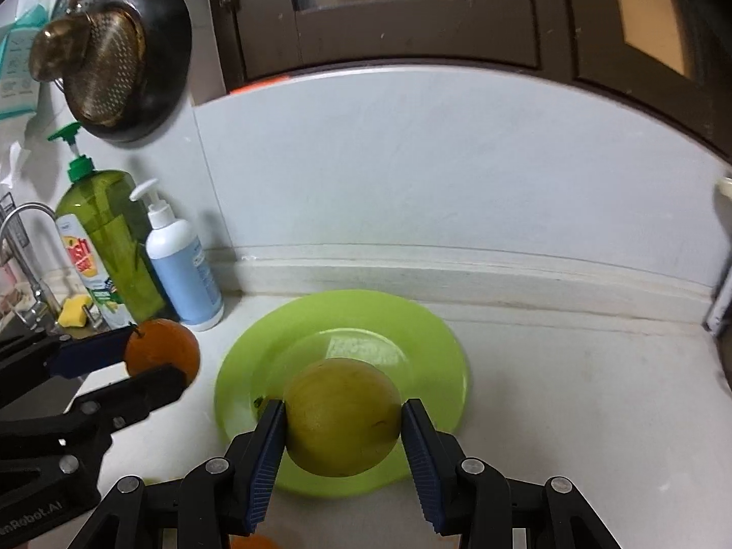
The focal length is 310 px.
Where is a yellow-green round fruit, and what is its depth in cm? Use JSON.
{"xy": [343, 406], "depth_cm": 10.7}
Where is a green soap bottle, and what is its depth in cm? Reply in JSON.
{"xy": [103, 230], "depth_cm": 24.8}
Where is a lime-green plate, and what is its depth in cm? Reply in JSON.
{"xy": [391, 333], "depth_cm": 30.4}
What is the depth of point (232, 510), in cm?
6.5
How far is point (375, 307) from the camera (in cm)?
32.5
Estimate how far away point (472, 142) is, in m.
0.233
